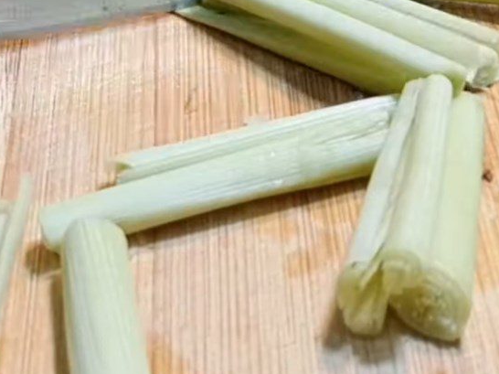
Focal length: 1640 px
What's the distance from my viewpoint to the cut lemongrass piece located at (215, 187)?

23.5 cm

Say the depth of the spot at (385, 269).

21.7 cm

I'd like the distance from the camera to the spot at (94, 174).

24.4 cm

What's the camera's distance to the spot at (56, 84)?

25.9 cm

What's the depth of the spot at (232, 194) in this frame?

23.5 cm

